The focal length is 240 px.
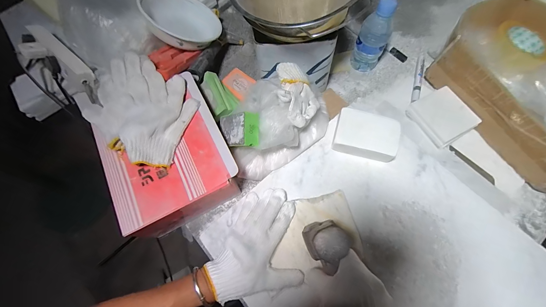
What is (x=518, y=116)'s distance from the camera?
0.420 metres

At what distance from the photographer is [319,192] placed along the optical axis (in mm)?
443

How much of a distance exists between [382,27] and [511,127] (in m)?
0.299

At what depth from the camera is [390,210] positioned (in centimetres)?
42.5

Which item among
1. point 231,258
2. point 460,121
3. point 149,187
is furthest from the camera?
point 460,121

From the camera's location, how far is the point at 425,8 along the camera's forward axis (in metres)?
0.639

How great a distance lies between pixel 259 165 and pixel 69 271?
1.300 meters

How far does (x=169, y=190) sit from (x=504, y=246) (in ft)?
1.833

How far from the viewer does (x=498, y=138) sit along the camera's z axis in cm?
47.5

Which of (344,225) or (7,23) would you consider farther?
(7,23)

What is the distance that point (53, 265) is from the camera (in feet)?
3.721

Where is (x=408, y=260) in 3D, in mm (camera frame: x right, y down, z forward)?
(209, 164, 375)

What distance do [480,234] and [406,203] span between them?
12.2cm

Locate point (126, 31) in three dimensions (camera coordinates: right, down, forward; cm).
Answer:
(-29.6, -24.7, 49.2)

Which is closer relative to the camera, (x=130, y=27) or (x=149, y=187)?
(x=149, y=187)

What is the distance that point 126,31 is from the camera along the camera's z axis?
0.492m

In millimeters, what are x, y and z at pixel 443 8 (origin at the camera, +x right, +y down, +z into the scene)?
(445, -376, 633)

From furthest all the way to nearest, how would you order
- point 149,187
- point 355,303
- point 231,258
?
1. point 149,187
2. point 231,258
3. point 355,303

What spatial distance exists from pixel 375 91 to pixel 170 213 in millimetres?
496

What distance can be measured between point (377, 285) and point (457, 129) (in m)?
0.364

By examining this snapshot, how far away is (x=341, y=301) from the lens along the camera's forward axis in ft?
0.902

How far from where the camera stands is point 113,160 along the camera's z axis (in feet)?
1.372

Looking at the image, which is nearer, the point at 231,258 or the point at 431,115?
the point at 231,258
